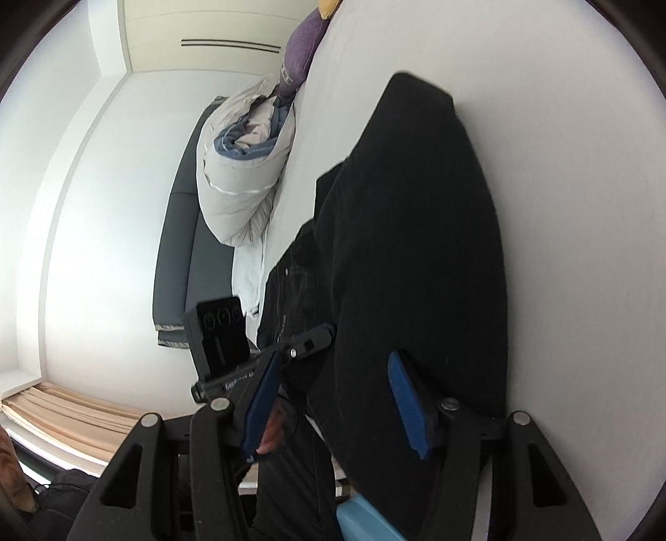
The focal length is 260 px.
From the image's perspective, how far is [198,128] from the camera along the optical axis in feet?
4.371

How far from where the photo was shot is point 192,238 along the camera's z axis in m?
1.282

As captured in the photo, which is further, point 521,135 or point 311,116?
point 311,116

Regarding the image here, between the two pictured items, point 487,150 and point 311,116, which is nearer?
point 487,150

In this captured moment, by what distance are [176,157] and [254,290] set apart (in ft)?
4.052

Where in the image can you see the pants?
(416,250)

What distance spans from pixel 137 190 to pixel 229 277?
94.5 centimetres

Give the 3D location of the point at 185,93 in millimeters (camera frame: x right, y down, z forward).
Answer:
(-1212, -1596, 1365)

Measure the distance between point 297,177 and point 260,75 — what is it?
2.053 m

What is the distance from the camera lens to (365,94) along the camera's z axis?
22.2cm

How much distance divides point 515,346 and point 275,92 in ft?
3.767

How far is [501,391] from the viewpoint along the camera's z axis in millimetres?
74

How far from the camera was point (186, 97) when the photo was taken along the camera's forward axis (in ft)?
4.489

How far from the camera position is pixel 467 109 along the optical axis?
3.88 inches

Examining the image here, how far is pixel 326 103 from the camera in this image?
372 mm

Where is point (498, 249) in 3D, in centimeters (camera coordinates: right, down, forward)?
(6.2, -1.4, 8.1)

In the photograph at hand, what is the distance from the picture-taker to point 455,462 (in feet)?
0.157
